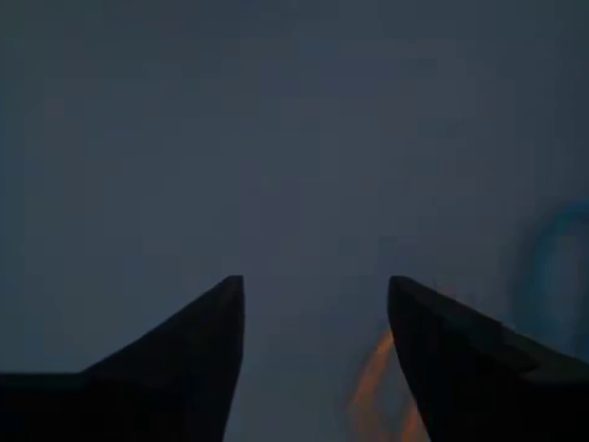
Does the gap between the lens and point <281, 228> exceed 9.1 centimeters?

Yes.

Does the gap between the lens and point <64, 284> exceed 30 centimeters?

No.

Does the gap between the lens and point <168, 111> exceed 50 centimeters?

No.

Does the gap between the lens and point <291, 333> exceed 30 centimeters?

No.

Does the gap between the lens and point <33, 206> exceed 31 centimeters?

No.

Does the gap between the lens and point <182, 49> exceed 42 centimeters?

No.

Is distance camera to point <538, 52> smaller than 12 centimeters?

No.

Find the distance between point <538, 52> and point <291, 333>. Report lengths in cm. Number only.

15.6

